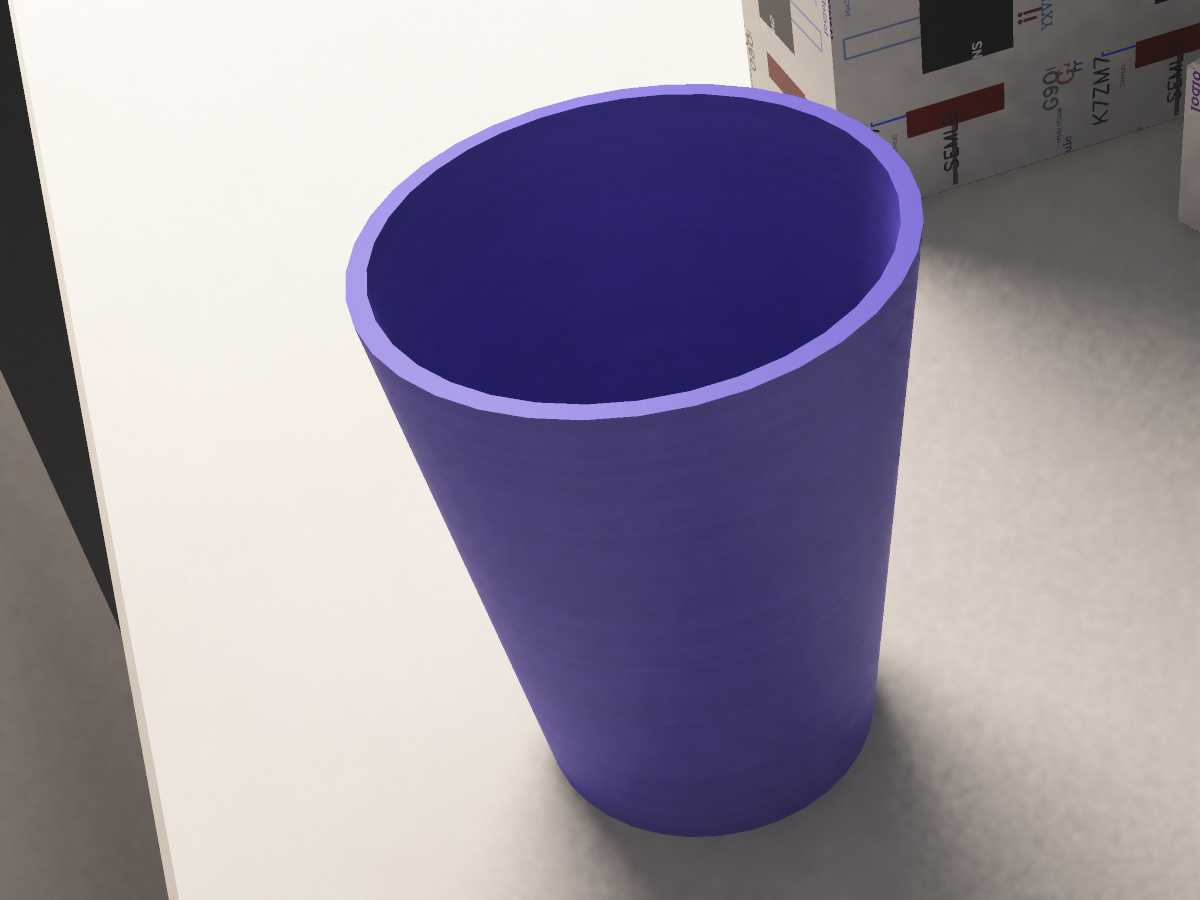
1. Please give distance of point (861, 374) from the cup at (683, 513).
(A) 0.014 meters
(B) 0.029 meters
(C) 0.007 meters
B
2. Estimate the camera's range to the cup at (683, 513).
(A) 0.612 meters
(B) 0.382 meters
(C) 0.238 meters
C
3. Point (757, 523) and point (1119, 626): how much farther off is the second one?
(A) 0.117 meters
(B) 0.074 meters
B
4. How far is point (243, 57) from me, looking through this camera?
(A) 1.110 meters
(B) 0.530 meters
B
5. farther from camera: point (25, 483) than point (684, 159)?
(A) No
(B) Yes
B
6. Need depth of point (911, 878) from the camera.
(A) 0.169 meters
(B) 0.284 meters
B
7. How far back from the lens is point (861, 374)?
(A) 0.361 meters
(B) 0.238 meters
(C) 0.156 meters
(D) 0.550 meters
B
